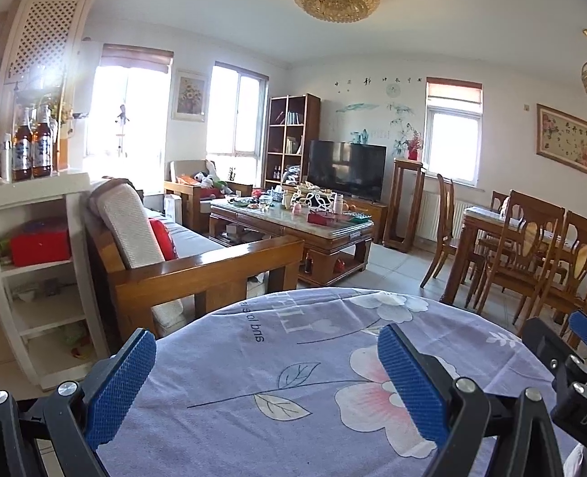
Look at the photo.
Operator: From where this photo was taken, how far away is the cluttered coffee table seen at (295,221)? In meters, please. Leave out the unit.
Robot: 2.07
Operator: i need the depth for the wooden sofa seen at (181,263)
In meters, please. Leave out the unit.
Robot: 0.86
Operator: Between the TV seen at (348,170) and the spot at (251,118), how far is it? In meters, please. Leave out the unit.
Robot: 1.76
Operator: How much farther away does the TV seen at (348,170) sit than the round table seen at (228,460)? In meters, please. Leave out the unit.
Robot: 3.46
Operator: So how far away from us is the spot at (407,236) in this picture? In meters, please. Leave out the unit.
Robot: 3.12
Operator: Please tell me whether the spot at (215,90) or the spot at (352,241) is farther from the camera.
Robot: spot at (215,90)
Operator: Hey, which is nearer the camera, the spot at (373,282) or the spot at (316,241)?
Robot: spot at (316,241)
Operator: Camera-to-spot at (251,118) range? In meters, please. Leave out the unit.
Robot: 4.10
